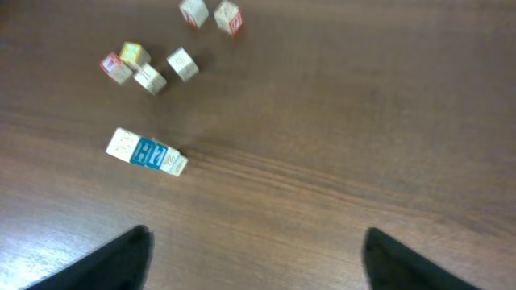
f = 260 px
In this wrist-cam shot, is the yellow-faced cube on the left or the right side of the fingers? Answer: Left.
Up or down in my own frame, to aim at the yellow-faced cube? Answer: Up.
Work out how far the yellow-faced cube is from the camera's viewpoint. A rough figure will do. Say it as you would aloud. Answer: Four hundred ten millimetres.
